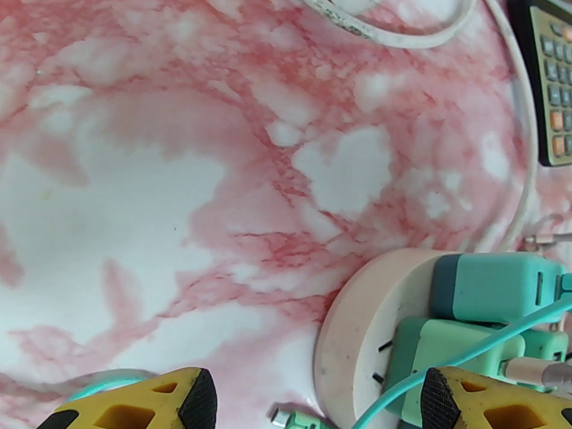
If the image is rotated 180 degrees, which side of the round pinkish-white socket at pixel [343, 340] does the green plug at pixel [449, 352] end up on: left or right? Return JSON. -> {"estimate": "left"}
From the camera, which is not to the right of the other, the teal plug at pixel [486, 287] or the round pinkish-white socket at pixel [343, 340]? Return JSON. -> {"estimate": "the round pinkish-white socket"}
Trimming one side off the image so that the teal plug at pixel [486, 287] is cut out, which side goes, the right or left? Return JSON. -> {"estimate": "right"}
